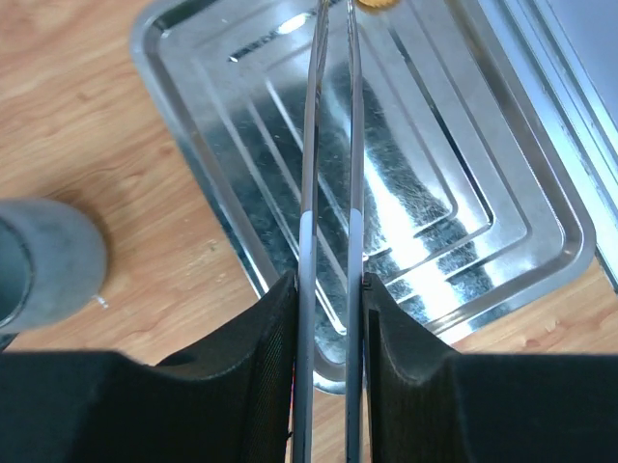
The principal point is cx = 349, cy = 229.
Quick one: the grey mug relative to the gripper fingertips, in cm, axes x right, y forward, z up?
[-19.9, 10.9, 0.6]
